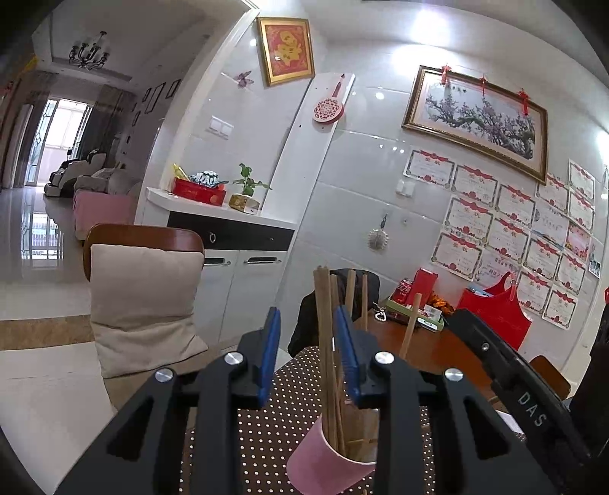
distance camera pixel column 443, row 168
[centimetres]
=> Approximately 108.2 cm
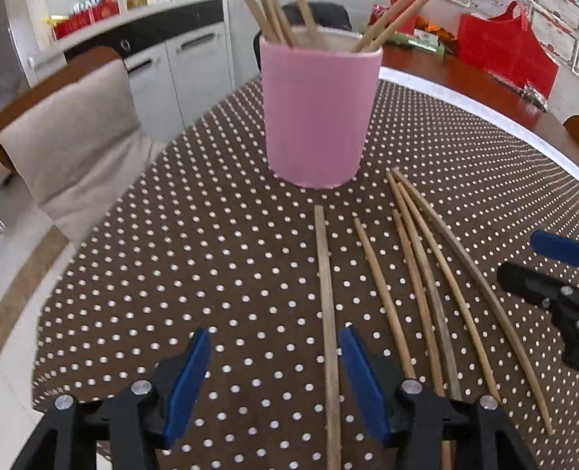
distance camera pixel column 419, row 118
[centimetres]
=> Approximately 31.1 cm
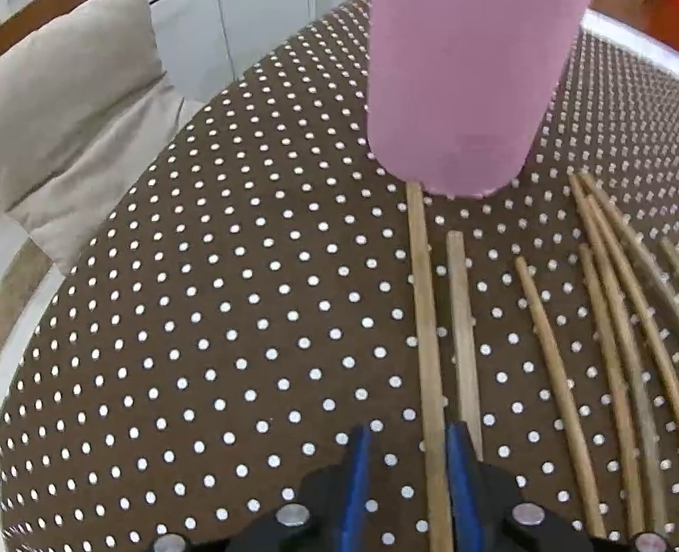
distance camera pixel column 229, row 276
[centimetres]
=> Approximately 16.1 cm
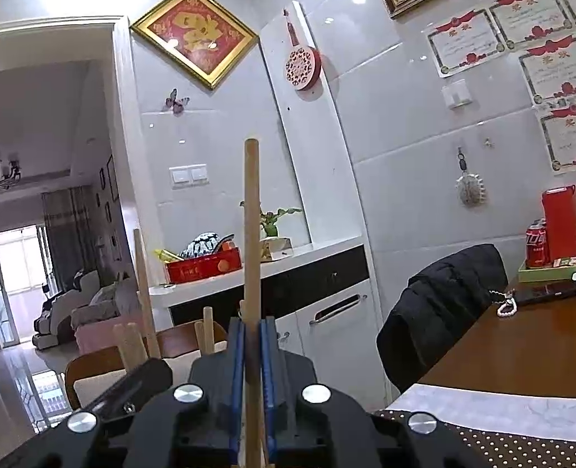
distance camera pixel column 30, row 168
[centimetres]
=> Approximately 362.0 cm
